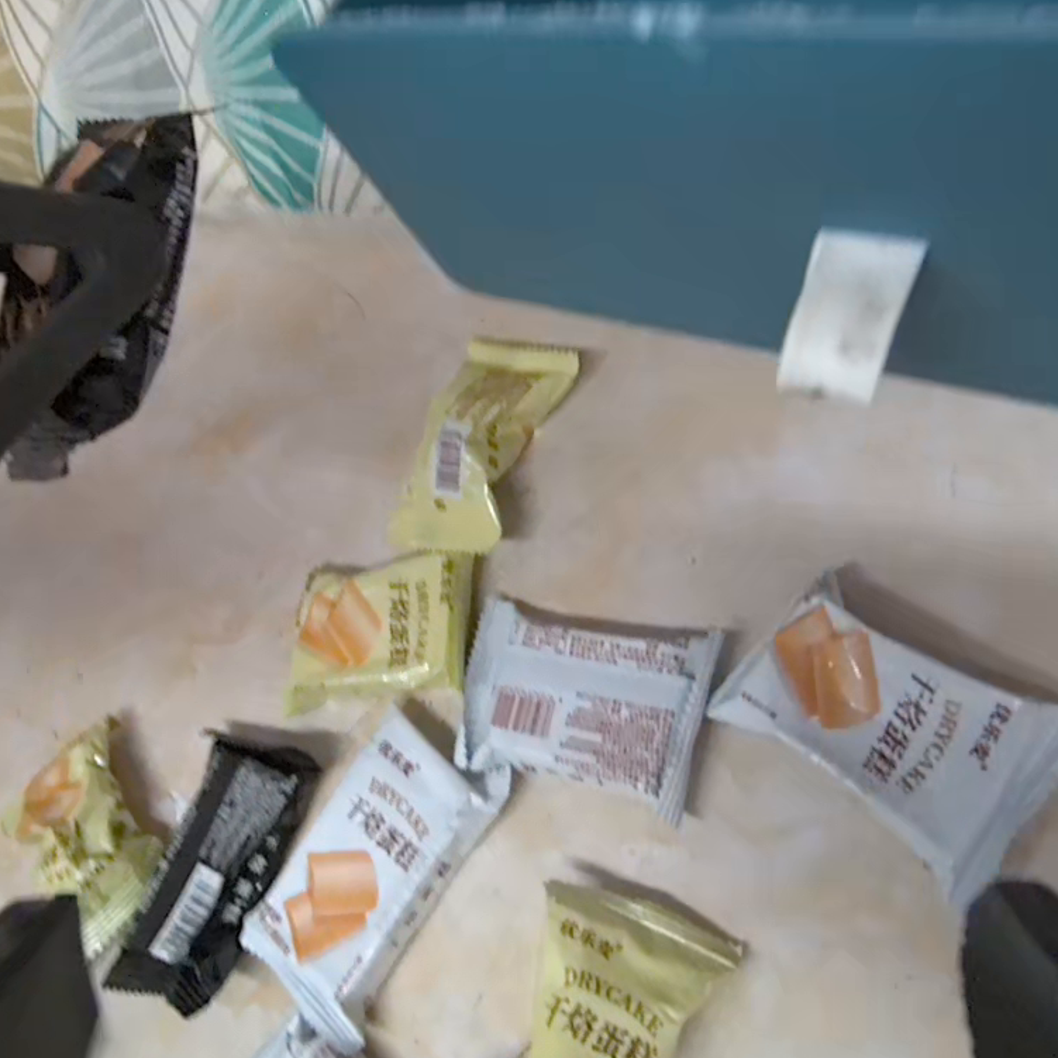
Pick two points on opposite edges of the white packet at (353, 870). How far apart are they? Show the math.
True size ≈ 4.7 cm
Edges: (300, 839), (428, 914)
Size in pixels = √((428 − 300)² + (914 − 839)²) = 148 px
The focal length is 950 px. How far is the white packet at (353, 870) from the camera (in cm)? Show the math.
Distance from the camera = focal length × true size ÷ size in pixels = 950 × 4.7 ÷ 148 = 30.2 cm
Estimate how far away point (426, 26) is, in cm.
13.2
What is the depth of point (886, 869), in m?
0.255
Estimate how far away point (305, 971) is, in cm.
28.3
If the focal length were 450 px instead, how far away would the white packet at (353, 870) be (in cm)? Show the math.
Distance from the camera = focal length × true size ÷ size in pixels = 450 × 4.7 ÷ 148 = 14.3 cm
